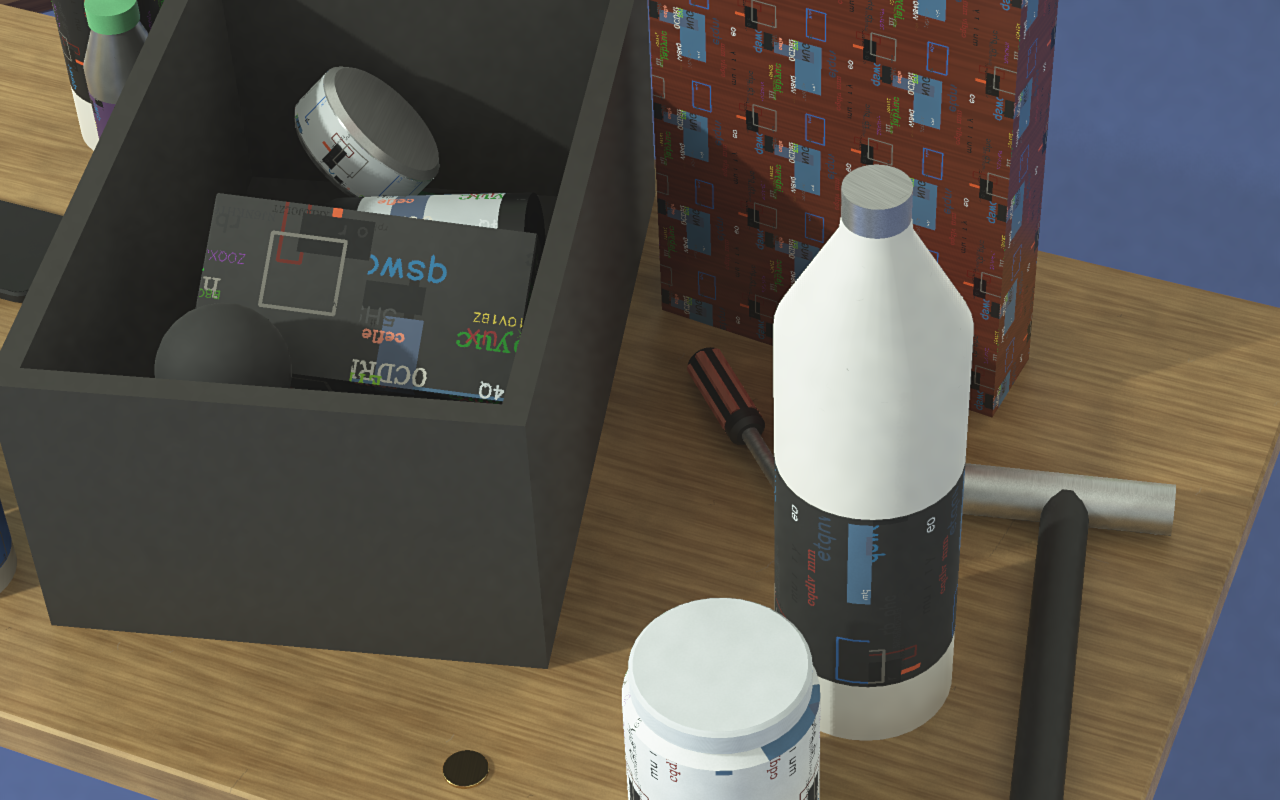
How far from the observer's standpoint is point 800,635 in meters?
1.214

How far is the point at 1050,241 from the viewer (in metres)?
2.884

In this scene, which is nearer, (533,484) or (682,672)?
(682,672)

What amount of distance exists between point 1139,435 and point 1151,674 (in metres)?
0.170

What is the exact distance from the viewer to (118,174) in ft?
4.636

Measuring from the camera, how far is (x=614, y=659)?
1370mm

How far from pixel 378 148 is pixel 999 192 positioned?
35.6 cm

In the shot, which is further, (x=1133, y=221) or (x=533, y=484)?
(x=1133, y=221)

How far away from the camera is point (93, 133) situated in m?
1.677

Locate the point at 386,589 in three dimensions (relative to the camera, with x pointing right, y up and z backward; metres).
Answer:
(-0.125, -0.094, -1.343)

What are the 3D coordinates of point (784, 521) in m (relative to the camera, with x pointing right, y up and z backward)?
(0.067, -0.056, -1.257)

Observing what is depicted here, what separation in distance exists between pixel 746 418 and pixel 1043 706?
0.820ft

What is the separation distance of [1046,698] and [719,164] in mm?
347

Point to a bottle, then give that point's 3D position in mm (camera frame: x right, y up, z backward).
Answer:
[872,463], at (102, -28, -1195)

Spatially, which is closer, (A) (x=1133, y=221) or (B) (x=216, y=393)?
(B) (x=216, y=393)

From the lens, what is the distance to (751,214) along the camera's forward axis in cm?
147.5

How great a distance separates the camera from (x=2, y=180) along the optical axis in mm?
1671

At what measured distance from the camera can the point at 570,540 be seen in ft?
4.624

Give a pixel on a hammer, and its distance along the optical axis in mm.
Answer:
[1058,593], 1357 mm
